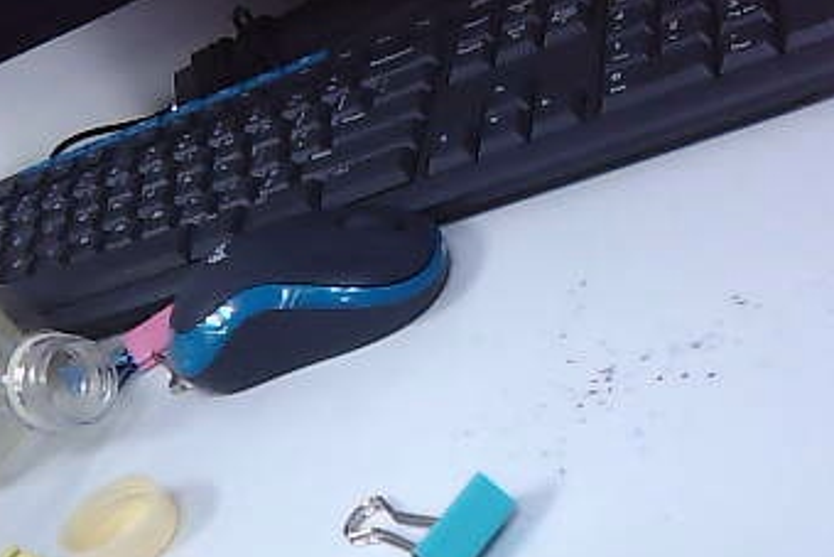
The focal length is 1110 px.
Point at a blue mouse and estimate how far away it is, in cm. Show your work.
Location: (307, 288)
Opposite edges: (172, 337), (442, 239)
Apparent size = √((442 − 172)² + (337 − 239)²) = 287 px
True size ≈ 9.2 cm
Distance from the camera = focal length × true size ÷ apparent size = 1110 × 9.2 ÷ 287 = 35.6 cm
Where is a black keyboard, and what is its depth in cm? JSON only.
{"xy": [700, 23], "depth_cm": 36.0}
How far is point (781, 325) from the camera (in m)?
0.268
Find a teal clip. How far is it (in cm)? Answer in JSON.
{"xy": [445, 555], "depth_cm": 24.3}
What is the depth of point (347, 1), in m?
0.546
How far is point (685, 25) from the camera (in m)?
0.364
